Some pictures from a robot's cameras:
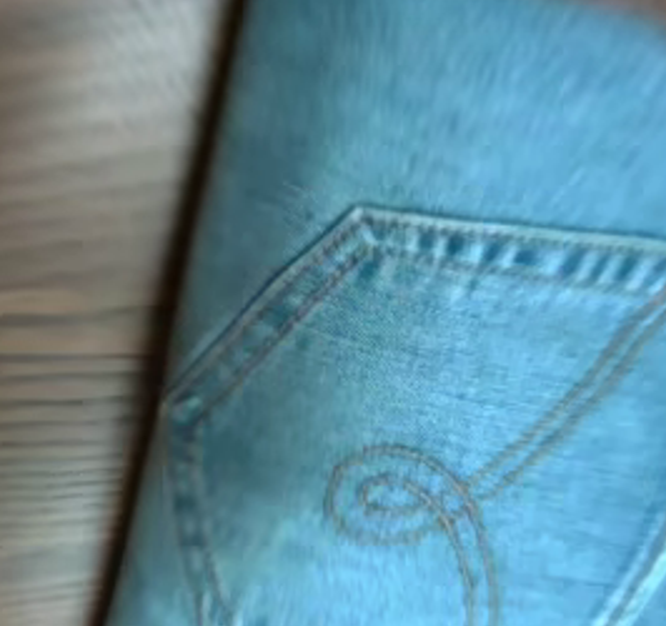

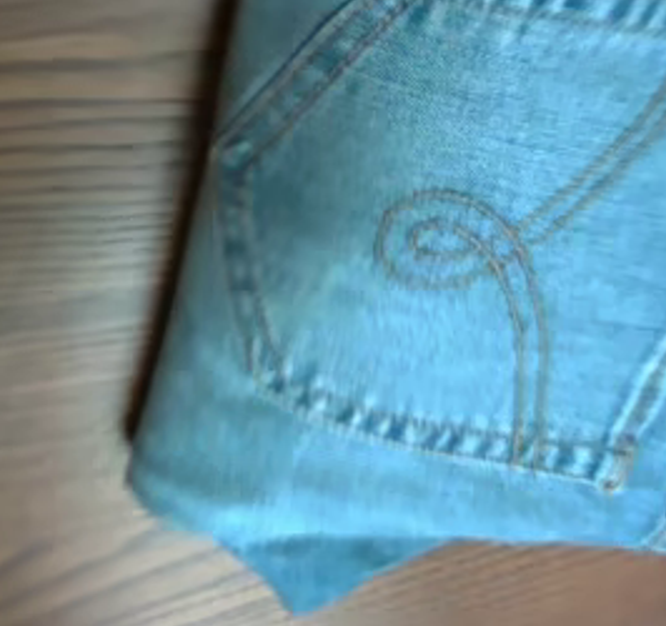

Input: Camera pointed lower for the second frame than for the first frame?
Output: Yes
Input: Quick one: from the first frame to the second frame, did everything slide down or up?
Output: Up
